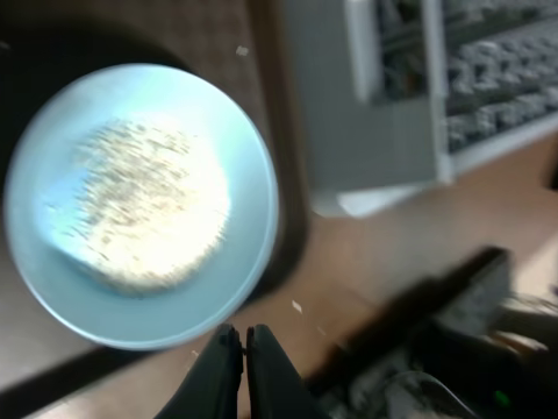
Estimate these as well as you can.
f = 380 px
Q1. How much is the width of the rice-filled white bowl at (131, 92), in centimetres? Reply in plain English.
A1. The rice-filled white bowl at (131, 92) is roughly 12.1 cm across.

